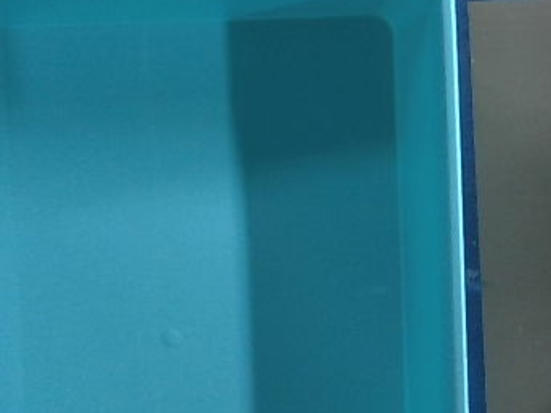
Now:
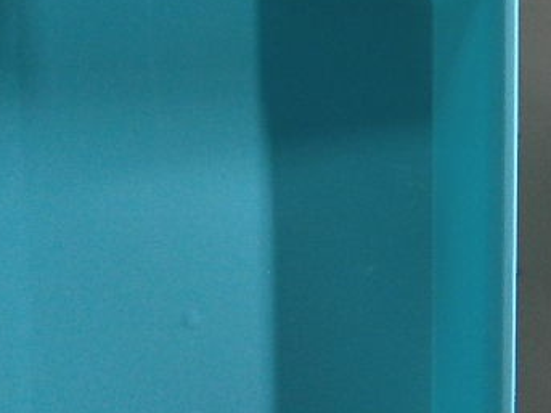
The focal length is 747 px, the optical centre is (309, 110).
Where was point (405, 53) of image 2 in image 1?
[369, 79]
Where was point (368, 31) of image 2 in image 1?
[333, 59]
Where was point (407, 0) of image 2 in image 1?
[369, 29]
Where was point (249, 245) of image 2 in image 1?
[227, 266]
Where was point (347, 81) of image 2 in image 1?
[315, 107]
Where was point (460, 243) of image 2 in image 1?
[423, 258]
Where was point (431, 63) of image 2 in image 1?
[394, 88]
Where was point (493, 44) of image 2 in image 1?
[439, 70]
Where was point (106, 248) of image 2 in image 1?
[90, 272]
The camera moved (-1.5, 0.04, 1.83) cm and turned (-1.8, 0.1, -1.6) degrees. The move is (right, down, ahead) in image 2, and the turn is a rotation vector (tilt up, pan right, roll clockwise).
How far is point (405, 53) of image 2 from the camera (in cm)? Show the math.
In image 1: (369, 79)
Lens distortion: small
Corrected for the turn = (369, 79) rotated by (1.8, -0.1, 1.6) degrees = (369, 57)
Disparity in x = 369 - 405 = -36 px
Pixels from centre = 369 - 309 = 60 px
Depth = (focal length × move right - pixels from centre × move ahead) / disparity = (747 × (-1.5) - 60 × 1.83) / (-36) = (-1120.5 - 109.8) / (-36) = -1230.3 / (-36) = 34.2 cm
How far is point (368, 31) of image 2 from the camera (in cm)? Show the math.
In image 1: (333, 59)
Lens distortion: small
Corrected for the turn = (333, 59) rotated by (1.8, -0.1, 1.6) degrees = (334, 36)
Disparity in x = 334 - 368 = -34 px
Pixels from centre = 334 - 309 = 25 px
Depth = (focal length × move right - pixels from centre × move ahead) / disparity = (747 × (-1.5) - 25 × 1.83) / (-34) = (-1120.5 - 45.75) / (-34) = -1166.25 / (-34) = 34.3 cm
